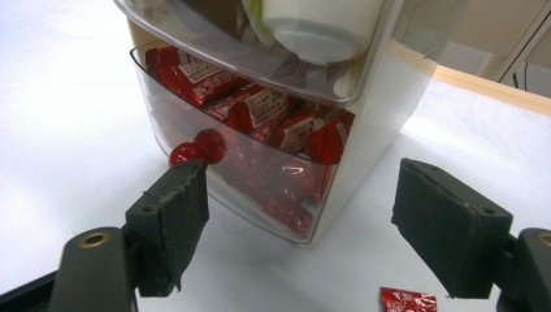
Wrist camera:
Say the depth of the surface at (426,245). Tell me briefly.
Looks like 3.2 in.

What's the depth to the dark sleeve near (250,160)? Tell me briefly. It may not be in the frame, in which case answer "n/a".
n/a

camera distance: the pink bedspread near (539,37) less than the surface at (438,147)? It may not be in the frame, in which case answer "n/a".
n/a

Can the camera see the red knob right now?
Yes.

